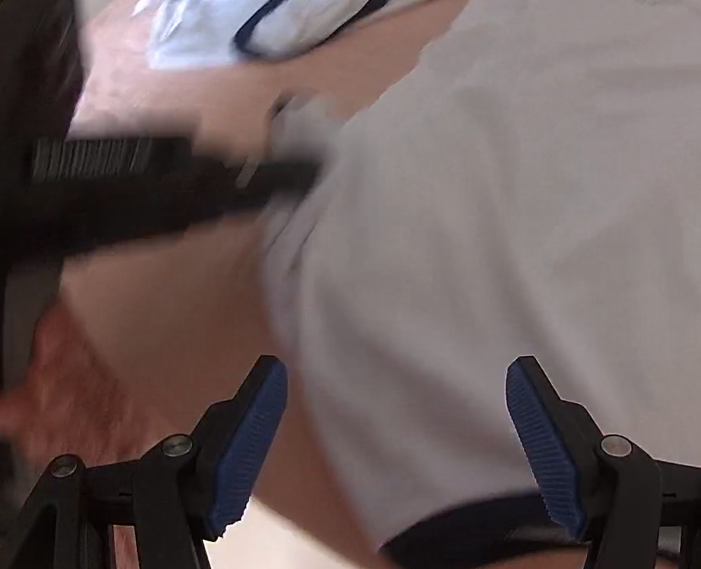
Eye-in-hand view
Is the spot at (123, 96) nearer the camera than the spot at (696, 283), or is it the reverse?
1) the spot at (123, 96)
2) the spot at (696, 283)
2)
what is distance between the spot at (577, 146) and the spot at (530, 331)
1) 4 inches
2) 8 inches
1)
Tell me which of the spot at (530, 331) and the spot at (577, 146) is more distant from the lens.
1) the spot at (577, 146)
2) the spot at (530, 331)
1)
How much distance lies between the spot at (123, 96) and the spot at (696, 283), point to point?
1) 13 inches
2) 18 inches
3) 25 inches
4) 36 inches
2)
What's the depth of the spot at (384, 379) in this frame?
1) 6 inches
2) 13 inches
1)
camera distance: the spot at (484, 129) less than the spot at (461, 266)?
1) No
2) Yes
1)
